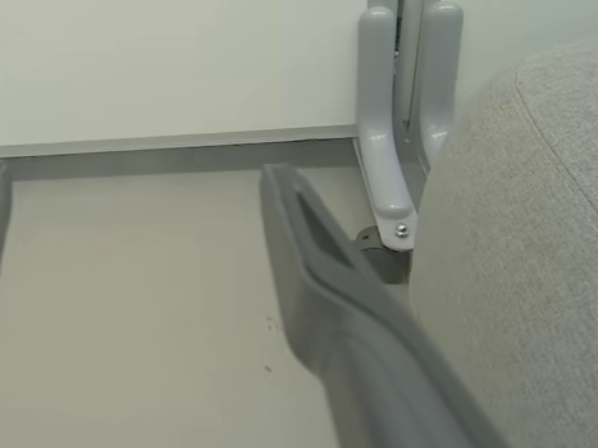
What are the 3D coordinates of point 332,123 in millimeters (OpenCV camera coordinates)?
(41, -127, 828)

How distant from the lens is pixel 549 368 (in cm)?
34.2

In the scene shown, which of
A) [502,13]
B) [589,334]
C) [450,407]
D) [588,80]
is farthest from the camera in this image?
[502,13]

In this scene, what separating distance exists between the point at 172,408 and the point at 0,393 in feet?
0.60

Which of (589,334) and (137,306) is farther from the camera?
(137,306)

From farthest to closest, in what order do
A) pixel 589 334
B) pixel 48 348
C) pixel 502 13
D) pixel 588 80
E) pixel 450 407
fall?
pixel 502 13 → pixel 48 348 → pixel 588 80 → pixel 589 334 → pixel 450 407

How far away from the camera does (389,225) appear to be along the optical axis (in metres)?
0.72

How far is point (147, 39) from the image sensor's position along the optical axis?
71.9 centimetres

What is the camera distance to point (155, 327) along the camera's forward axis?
695mm

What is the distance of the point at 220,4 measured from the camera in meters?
0.70

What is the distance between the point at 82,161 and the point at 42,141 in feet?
0.34

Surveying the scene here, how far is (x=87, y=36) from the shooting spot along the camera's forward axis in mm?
708

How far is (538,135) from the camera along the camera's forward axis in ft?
1.32

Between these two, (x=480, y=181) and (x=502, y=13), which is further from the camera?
(x=502, y=13)

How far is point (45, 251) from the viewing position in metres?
0.77

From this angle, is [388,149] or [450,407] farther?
[388,149]

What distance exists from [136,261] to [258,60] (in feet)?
0.94

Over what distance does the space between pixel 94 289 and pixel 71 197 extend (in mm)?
178

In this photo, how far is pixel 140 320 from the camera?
0.70 m

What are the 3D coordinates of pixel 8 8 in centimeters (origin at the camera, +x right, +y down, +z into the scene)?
(-33.8, -25.5, 67.1)

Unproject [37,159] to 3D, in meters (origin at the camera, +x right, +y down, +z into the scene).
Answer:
(-0.394, -0.092, 0.908)

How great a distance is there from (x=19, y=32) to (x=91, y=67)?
100 millimetres

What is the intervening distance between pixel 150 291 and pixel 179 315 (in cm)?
5.0
